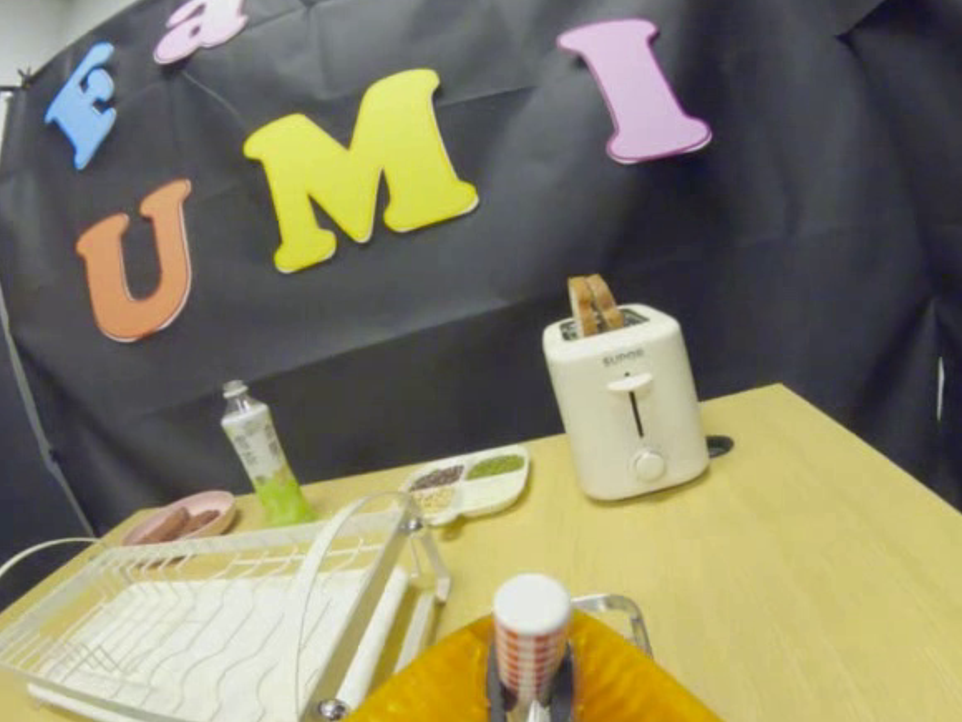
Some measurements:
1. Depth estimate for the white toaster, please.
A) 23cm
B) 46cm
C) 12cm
B
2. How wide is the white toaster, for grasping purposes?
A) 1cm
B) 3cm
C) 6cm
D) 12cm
D
